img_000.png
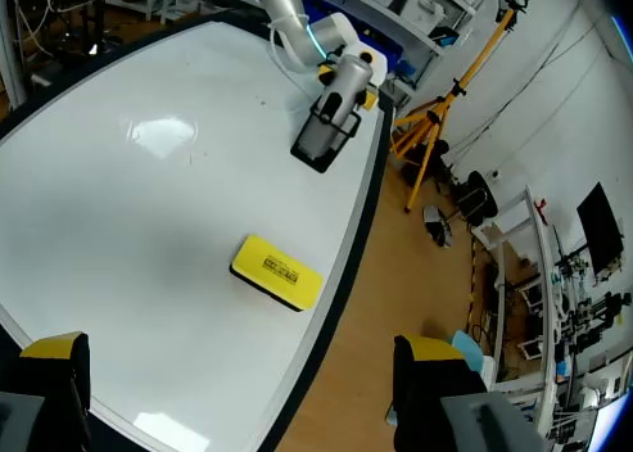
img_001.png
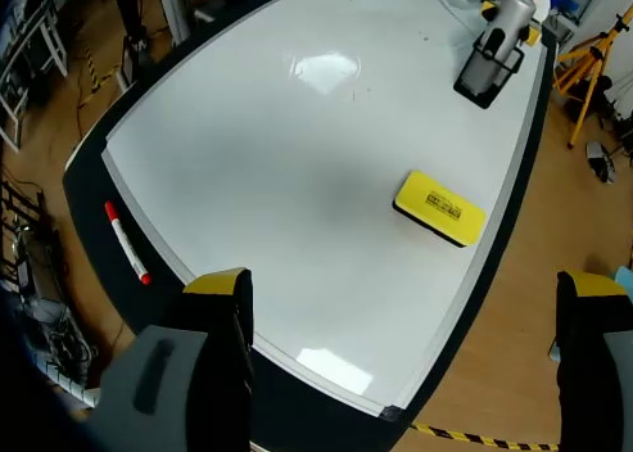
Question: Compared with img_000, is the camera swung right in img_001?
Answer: no

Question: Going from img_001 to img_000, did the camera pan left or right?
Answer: right

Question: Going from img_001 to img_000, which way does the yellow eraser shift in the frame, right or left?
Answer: left

